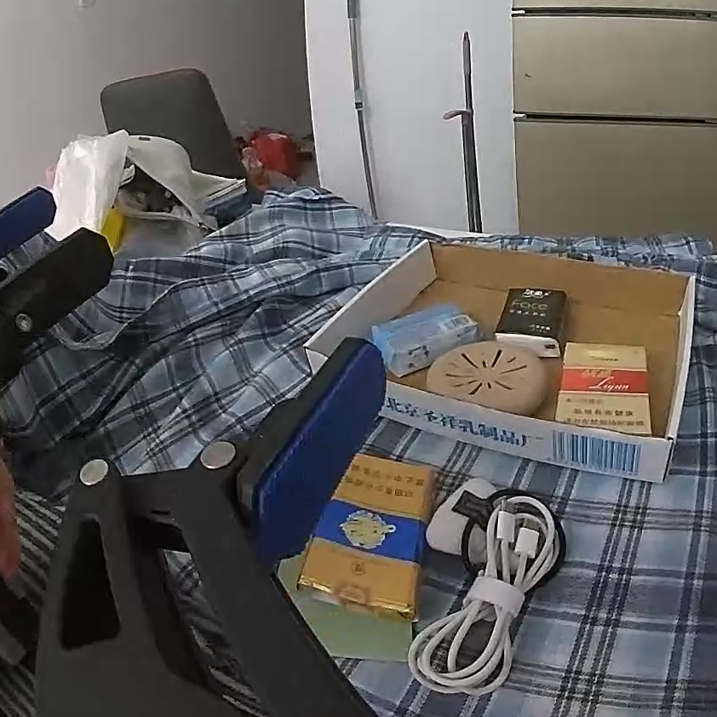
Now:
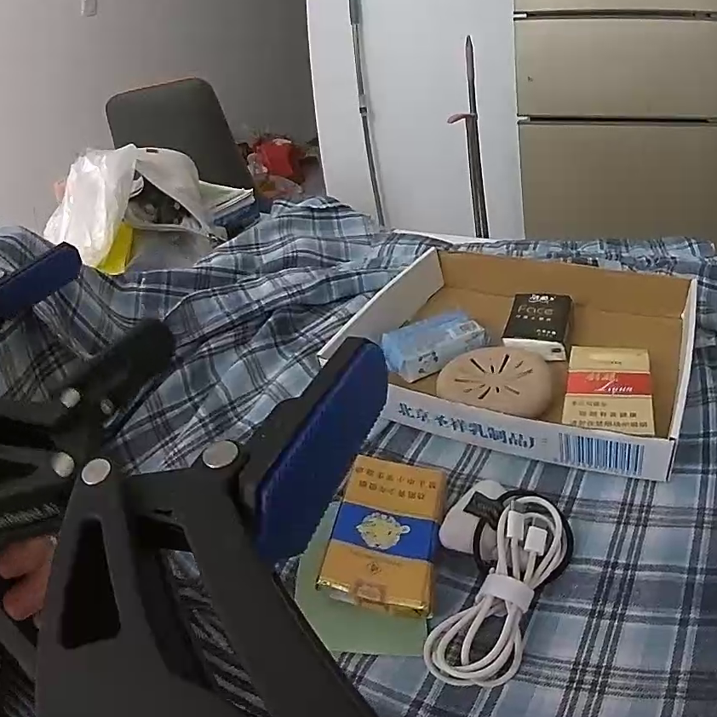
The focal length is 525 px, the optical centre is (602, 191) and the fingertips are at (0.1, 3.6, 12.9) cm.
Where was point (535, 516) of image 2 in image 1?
[526, 517]
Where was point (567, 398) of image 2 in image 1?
[561, 396]
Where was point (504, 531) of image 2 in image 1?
[494, 532]
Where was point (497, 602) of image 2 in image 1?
[486, 606]
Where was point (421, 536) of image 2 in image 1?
[408, 535]
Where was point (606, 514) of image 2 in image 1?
[601, 516]
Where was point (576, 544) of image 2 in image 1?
[568, 546]
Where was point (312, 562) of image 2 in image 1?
[295, 561]
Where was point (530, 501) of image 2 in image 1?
[521, 502]
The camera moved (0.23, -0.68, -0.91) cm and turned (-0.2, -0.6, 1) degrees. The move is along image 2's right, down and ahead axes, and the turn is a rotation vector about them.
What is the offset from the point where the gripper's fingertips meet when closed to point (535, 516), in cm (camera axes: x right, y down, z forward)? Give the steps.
In image 1: (526, 517)
Lens distortion: too large to triangulate
Depth by eye ≈ 23.0 cm
Right of the camera ≈ -3.5 cm
Down from the camera ≈ 16.7 cm
Offset = (right, down, depth) - fingertips = (-3.5, 16.7, 23.0) - (0.1, 3.6, 12.9) = (-3.6, 13.1, 10.1) cm
If I closed now, would that point be between the fingertips? no
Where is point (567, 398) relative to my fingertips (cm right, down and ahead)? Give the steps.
In image 1: (561, 396)
Lens distortion: small
With the camera's turn undone = (561, 396) rotated by (0.2, 0.6, -1) degrees = (570, 394)
Parallax in y = 394 - 398 = -4 px, too small to triangulate
Depth by eye ≈ 31.3 cm
Right of the camera ≈ -2.2 cm
Down from the camera ≈ 13.1 cm
Offset = (right, down, depth) - fingertips = (-2.2, 13.1, 31.3) - (0.1, 3.6, 12.9) = (-2.3, 9.5, 18.4) cm
If I closed now, would that point be between the fingertips? no
